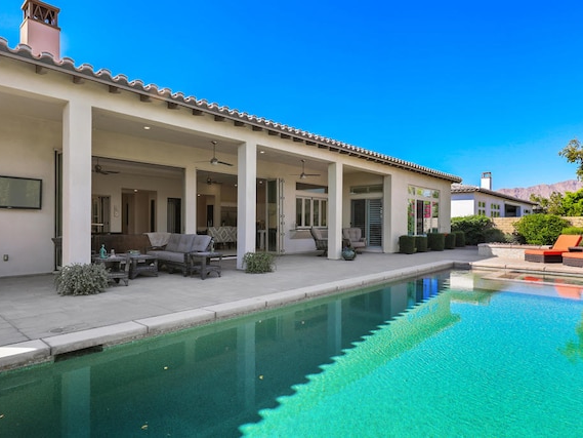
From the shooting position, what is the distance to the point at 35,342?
348 cm

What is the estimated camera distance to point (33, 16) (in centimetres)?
841

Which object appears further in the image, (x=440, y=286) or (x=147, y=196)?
(x=147, y=196)

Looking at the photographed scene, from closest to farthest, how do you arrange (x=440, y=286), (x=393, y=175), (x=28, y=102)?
(x=28, y=102), (x=440, y=286), (x=393, y=175)

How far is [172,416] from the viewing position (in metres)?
2.52

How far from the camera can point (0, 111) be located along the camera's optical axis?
287 inches

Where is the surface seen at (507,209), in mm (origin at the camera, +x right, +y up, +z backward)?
(20373, 873, -32632)

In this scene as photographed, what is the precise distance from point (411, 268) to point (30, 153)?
982 centimetres

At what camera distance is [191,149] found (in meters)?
10.8

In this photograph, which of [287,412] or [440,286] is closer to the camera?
[287,412]

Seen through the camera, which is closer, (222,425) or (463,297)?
(222,425)

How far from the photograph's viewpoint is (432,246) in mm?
16053

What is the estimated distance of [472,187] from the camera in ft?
83.8

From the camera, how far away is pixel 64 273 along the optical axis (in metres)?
5.80

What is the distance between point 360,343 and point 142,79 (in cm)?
609

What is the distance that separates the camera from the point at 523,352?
12.7ft

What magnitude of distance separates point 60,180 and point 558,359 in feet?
32.2

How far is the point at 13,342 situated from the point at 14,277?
5.09 meters

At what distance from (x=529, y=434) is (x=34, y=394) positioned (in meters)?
3.65

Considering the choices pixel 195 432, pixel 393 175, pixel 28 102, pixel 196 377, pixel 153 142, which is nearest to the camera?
pixel 195 432

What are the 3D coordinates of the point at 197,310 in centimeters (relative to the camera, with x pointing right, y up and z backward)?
(-130, -126, -485)

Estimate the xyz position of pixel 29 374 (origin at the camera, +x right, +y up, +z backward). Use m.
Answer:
(-2.30, -1.37, -3.10)

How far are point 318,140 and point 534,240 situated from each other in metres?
12.1
